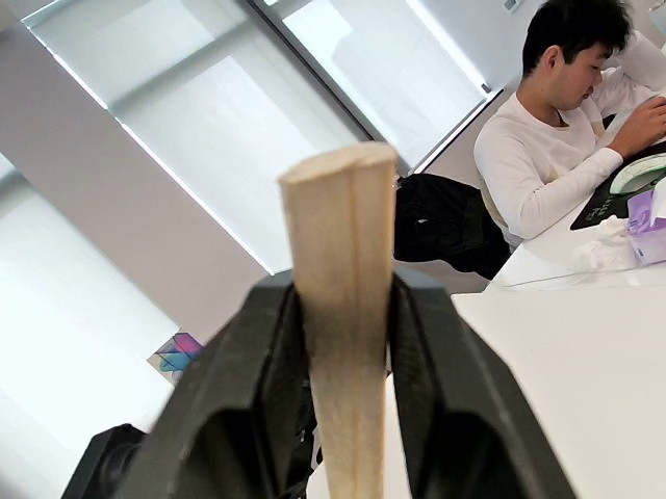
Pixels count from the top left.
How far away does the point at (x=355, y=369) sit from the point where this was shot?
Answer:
roughly 0.089 metres
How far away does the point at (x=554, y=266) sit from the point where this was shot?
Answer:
roughly 0.642 metres
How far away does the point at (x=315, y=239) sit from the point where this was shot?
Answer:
roughly 0.072 metres
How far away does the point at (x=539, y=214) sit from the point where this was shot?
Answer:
roughly 0.765 metres
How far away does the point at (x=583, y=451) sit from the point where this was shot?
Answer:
roughly 0.346 metres
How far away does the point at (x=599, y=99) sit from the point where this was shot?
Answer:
roughly 0.929 metres
